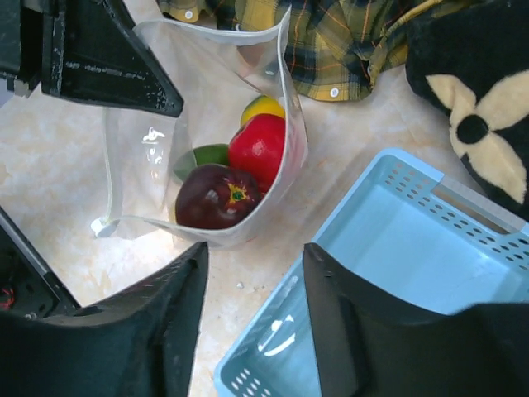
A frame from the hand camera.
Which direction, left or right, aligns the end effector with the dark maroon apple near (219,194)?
left

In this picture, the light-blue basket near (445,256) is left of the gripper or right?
right

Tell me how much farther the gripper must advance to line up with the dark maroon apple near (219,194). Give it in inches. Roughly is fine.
3 inches

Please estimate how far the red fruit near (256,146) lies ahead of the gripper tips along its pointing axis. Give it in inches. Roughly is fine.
5 inches

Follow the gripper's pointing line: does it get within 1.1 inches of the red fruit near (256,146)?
no

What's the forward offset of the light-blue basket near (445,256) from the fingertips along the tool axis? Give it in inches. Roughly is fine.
4 inches

